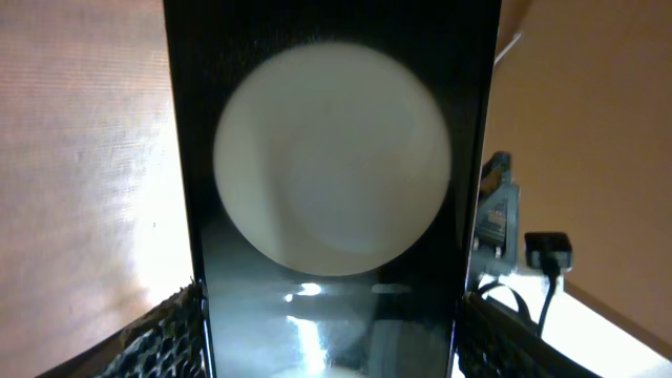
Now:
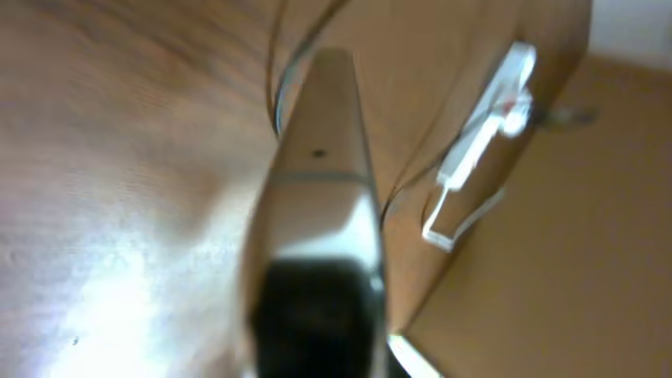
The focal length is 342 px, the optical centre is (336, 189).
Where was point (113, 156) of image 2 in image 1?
[130, 46]
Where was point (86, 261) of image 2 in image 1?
[140, 155]
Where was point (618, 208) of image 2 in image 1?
[651, 27]
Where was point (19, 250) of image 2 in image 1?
[83, 149]
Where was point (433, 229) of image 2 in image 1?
hidden
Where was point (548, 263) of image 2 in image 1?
[570, 103]
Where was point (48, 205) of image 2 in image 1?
[91, 104]
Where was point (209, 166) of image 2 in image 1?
hidden
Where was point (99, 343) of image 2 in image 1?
[172, 226]
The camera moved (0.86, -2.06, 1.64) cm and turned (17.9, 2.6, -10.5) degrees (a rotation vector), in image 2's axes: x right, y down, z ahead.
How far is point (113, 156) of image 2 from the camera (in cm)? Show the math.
Same point in image 1: (130, 46)
Lens distortion: small
Without the rotation = (130, 46) rotated by (-17.9, -2.6, 10.5) degrees = (147, 125)
Disparity in x = 147 - 113 = 34 px
Pixels from centre = 147 - 336 = -189 px
Depth = (focal length * move right - pixels from centre * move ahead) / disparity = (342 * 0.86 - (-189) * 1.64) / 34 = (294.12 - (-309.96)) / 34 = 604.08 / 34 = 17.8 cm
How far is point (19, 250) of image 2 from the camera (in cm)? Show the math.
Same point in image 1: (83, 149)
Lens distortion: small
Without the rotation = (83, 149) rotated by (-17.9, -2.6, 10.5) degrees = (63, 208)
Disparity in x = 63 - 19 = 44 px
Pixels from centre = 63 - 336 = -273 px
Depth = (focal length * move right - pixels from centre * move ahead) / disparity = (342 * 0.86 - (-273) * 1.64) / 44 = (294.12 - (-447.72)) / 44 = 741.84 / 44 = 16.9 cm
